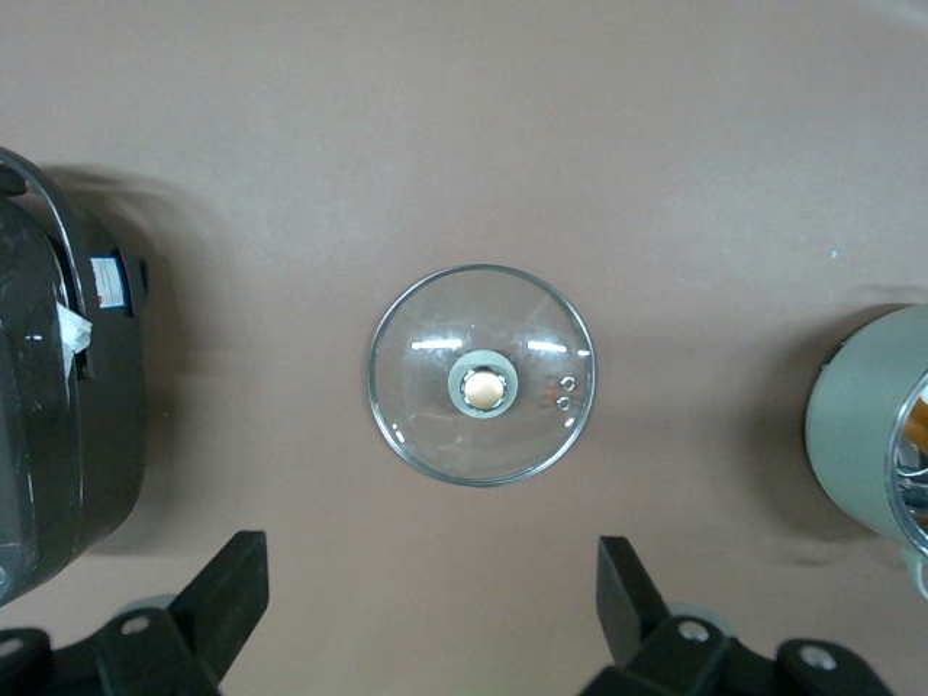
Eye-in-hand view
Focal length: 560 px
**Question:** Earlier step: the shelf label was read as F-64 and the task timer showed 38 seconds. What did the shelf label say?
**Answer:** The shelf label said F-64.

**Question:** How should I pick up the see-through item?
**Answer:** Grip it gently by its central knob and lift it straight up, since glass can break.

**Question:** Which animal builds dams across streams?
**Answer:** Beavers build dams across streams.

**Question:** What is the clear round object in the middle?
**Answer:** It is a glass lid with a cream-coloured knob.

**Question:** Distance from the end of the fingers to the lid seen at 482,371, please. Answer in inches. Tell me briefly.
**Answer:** My estimate: 15.1 inches.

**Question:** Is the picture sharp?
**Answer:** Fairly sharp, slightly grainy

